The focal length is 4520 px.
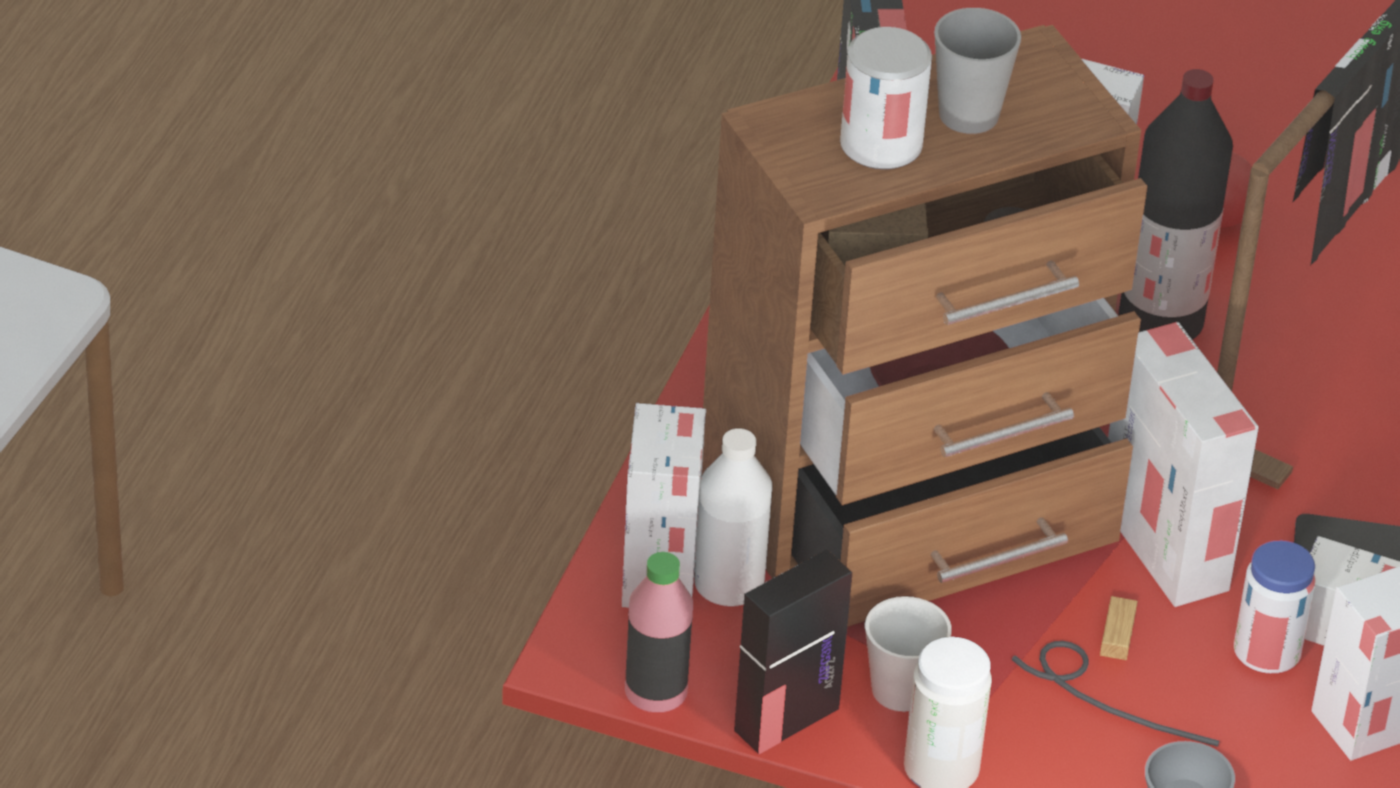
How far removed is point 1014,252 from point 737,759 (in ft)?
1.74

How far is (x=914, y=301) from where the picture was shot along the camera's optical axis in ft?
13.26

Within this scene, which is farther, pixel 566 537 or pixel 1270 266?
pixel 566 537

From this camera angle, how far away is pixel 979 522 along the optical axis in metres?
4.22

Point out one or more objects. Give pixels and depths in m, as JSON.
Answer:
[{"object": "cup", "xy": [900, 646], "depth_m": 4.202}]

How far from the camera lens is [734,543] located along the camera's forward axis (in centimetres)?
421.3

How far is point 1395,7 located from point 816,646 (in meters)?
0.88

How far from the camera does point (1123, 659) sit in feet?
13.91

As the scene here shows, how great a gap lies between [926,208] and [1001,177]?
172mm

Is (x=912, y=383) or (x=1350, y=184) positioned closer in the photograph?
(x=912, y=383)

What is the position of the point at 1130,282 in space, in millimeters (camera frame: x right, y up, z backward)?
(396, 102, -4157)

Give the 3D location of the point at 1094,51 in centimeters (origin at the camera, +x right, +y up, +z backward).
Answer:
(42.9, 37.3, -491.9)

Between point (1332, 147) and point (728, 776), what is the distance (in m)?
1.19

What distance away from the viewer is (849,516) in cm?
434.1

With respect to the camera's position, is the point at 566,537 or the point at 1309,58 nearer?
the point at 1309,58

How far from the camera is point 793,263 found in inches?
158.98

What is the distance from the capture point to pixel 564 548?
212.69 inches

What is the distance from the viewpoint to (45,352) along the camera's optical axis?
16.190ft
